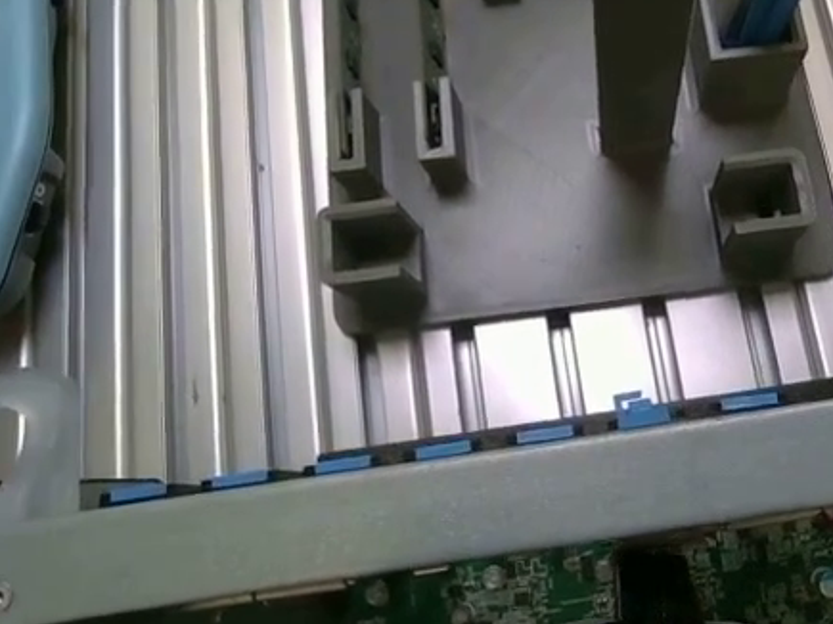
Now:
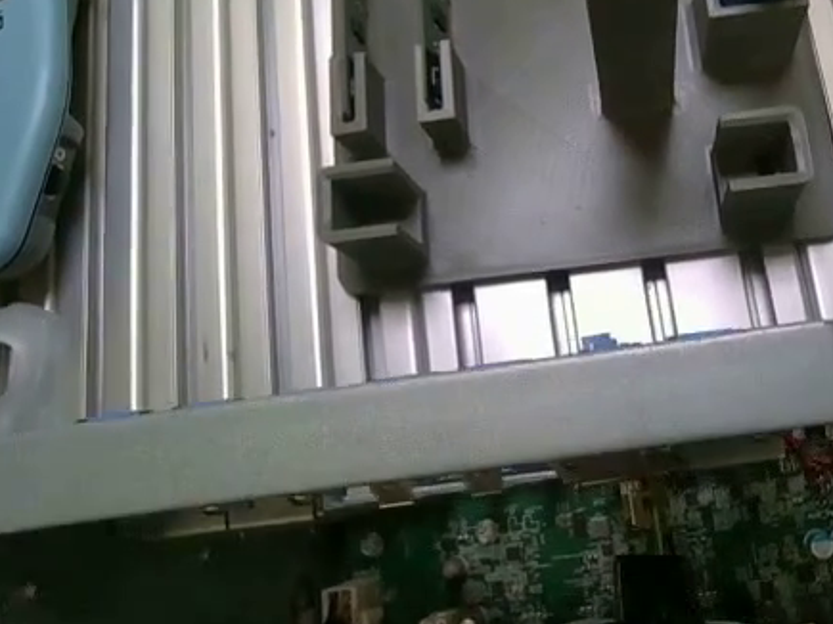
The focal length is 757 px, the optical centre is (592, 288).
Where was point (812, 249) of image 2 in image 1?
[810, 287]
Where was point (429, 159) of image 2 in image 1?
[427, 196]
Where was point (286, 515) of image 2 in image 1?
[317, 585]
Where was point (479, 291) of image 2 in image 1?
[479, 330]
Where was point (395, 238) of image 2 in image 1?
[397, 279]
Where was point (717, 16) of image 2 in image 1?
[718, 58]
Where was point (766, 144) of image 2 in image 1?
[765, 184]
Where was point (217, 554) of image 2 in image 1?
[228, 615]
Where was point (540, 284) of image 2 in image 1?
[541, 321]
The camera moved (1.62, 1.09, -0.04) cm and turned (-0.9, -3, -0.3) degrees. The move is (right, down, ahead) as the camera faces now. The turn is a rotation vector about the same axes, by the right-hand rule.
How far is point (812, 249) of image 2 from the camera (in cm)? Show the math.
Same point in image 1: (810, 287)
Lens distortion: small
Corrected for the turn = (810, 287) rotated by (0.9, 3, 0.3) degrees = (854, 276)
Shift in x = 854 − 812 = 42 px
Pixels from centre = 854 − 592 = 262 px
Depth = (focal length × move right − pixels from centre × move ahead) / shift = (757 × 1.62 − 262 × (-0.04)) / 42 = (1226.34 − (-10.48)) / 42 = 1236.82 / 42 = 29.4 cm
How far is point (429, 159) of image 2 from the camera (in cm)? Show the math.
Same point in image 1: (427, 196)
Lens distortion: small
Corrected for the turn = (427, 196) rotated by (0.9, 3, 0.3) degrees = (468, 184)
Shift in x = 468 − 429 = 39 px
Pixels from centre = 468 − 592 = -124 px
Depth = (focal length × move right − pixels from centre × move ahead) / shift = (757 × 1.62 − (-124) × (-0.04)) / 39 = (1226.34 − 4.96) / 39 = 1221.38 / 39 = 31.3 cm
